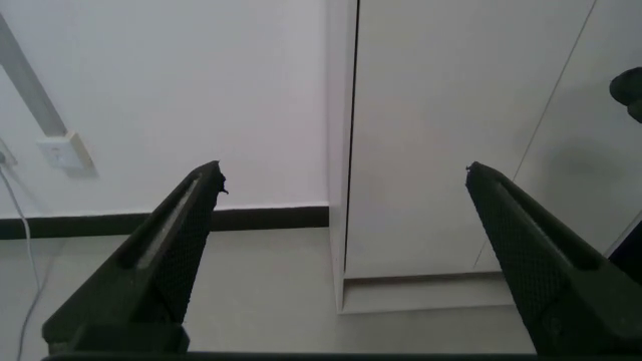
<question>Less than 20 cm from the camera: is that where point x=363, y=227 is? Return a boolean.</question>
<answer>False</answer>
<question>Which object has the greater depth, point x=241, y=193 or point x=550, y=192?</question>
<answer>point x=241, y=193</answer>
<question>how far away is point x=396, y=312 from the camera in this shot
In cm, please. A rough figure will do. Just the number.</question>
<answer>55</answer>
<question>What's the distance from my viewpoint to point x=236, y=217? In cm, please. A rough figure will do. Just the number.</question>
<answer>64</answer>
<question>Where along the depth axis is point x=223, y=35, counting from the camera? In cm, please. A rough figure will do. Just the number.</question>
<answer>47</answer>
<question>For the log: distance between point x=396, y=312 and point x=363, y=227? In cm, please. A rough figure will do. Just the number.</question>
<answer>23</answer>
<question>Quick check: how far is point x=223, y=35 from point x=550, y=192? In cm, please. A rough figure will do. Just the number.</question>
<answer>49</answer>
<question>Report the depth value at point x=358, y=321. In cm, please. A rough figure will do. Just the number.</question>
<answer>54</answer>
